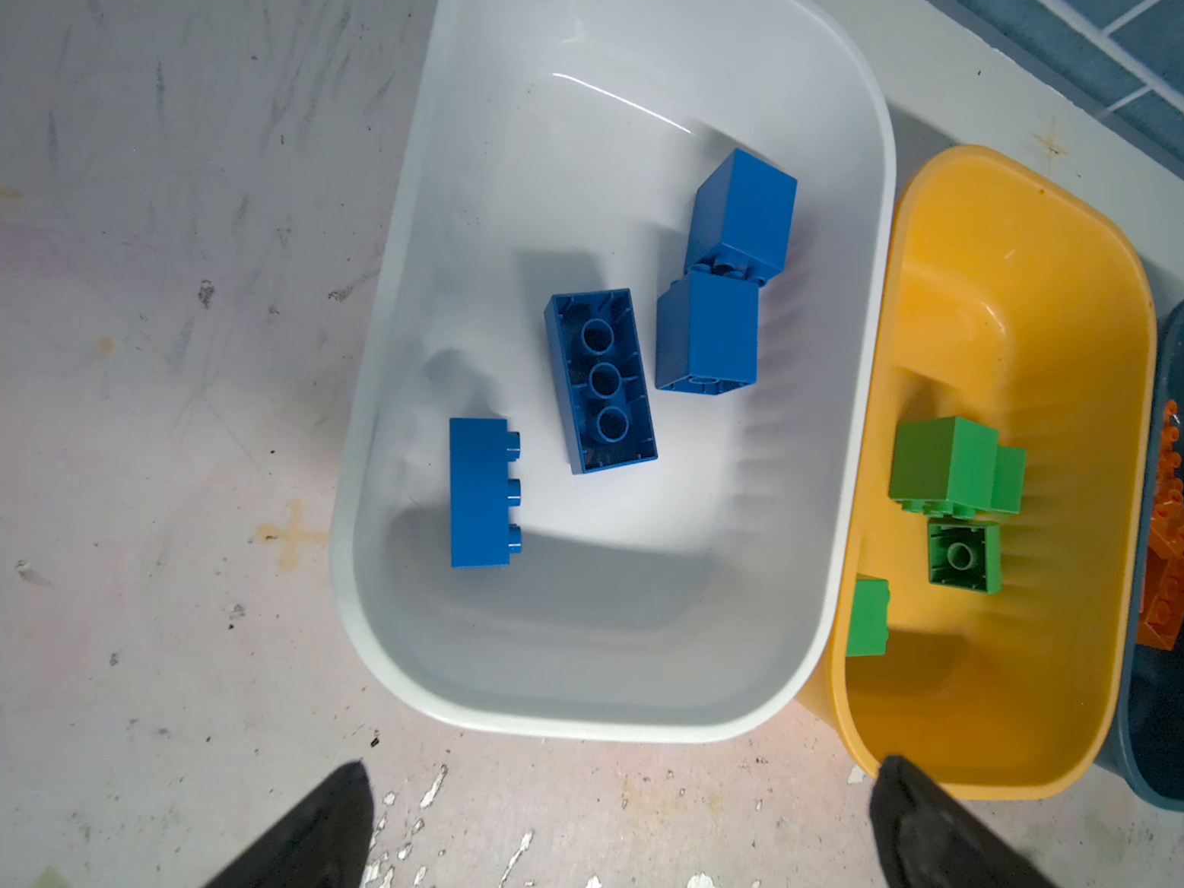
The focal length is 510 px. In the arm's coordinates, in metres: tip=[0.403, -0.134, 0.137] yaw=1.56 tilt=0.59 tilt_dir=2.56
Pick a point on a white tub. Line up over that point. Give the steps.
White tub: pixel (382, 366)
Going straight down, the gripper lands at: (516, 621)
Error right in the image: about -0.045 m
Error up in the image: about 0.080 m
Image right, in the arm's axes = (cos(yaw), sin(yaw)) = (cos(1.56), sin(1.56)) = (0.011, 1.000)
Image up, in the arm's axes = (-sin(yaw), cos(yaw)) = (-1.000, 0.011)
Move = error right * image right + error up * image up = -0.045 * (0.011, 1.000) + 0.080 * (-1.000, 0.011) = (-0.080, -0.044) m
New position = tip + move = (0.403, -0.134) + (-0.080, -0.044) = (0.323, -0.178) m
Distance to move = sqrt((-0.080)^2 + (-0.044)^2) = 0.091 m
Lined up before the move (within 0.02 m)? 0.091 >= 0.02, so no
